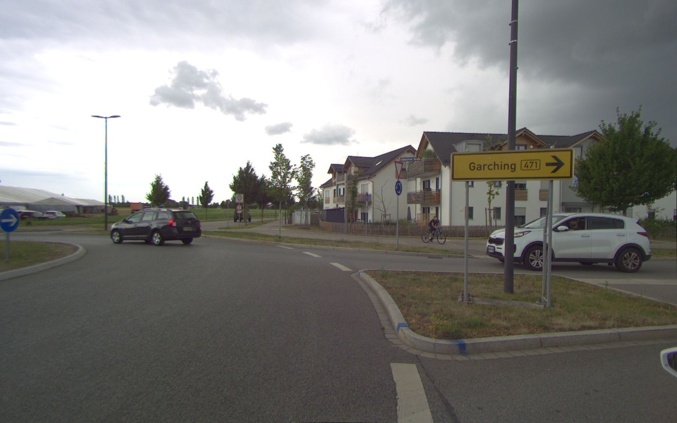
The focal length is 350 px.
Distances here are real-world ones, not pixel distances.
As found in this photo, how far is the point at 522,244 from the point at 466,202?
77.3 ft

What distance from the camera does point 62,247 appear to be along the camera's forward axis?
11542 millimetres

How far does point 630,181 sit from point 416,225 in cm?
1377

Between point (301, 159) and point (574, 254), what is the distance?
2725cm

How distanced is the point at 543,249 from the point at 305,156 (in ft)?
91.8

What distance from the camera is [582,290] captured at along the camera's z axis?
6636 mm

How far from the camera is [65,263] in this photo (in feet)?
27.9

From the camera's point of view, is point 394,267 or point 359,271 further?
point 394,267

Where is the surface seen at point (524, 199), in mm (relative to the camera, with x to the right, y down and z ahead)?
(17430, -1304, 32908)

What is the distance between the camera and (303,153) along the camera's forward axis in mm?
35320

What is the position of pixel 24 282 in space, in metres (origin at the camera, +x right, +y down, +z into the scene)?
(-5.83, 1.21, 6.39)

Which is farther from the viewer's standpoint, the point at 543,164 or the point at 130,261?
the point at 130,261

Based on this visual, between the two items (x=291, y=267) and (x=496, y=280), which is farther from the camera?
(x=291, y=267)

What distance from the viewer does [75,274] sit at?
23.6 ft

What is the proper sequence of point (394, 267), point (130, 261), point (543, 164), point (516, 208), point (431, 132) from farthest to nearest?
point (516, 208), point (130, 261), point (394, 267), point (431, 132), point (543, 164)

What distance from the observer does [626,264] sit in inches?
391

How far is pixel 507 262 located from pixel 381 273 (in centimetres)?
522

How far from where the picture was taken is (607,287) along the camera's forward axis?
665cm

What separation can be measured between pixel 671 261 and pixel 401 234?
13101mm

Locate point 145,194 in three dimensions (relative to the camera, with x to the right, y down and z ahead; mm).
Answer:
(-24304, -2368, 43010)

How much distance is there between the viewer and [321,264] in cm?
935

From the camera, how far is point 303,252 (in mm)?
12086

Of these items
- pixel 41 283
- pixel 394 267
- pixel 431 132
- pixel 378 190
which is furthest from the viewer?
pixel 378 190
